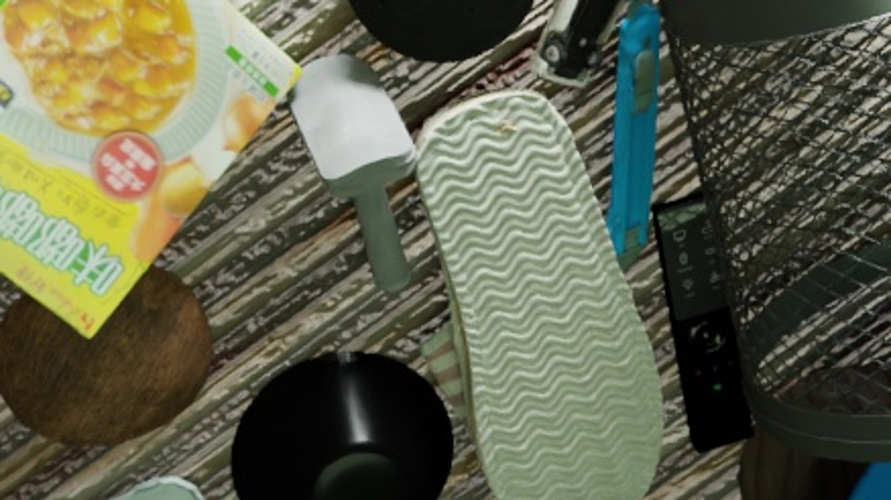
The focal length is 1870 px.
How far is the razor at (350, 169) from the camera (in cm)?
92.7
